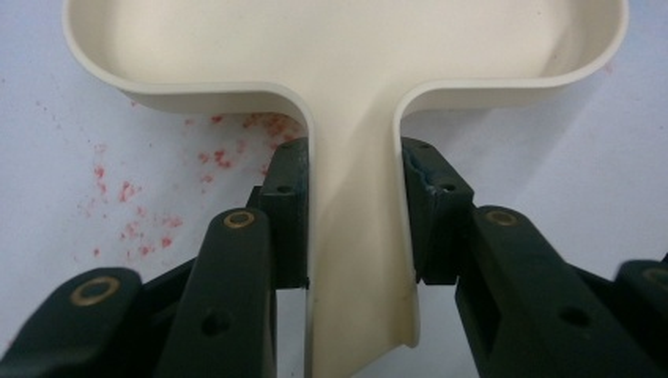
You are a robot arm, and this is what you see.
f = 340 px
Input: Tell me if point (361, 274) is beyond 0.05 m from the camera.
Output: yes
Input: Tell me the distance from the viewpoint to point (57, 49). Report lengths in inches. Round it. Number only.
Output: 6
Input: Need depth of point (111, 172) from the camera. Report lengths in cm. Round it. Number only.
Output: 15
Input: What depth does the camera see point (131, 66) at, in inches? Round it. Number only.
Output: 4
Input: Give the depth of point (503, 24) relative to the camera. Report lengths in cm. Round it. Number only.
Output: 12
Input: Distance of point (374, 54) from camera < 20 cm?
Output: yes
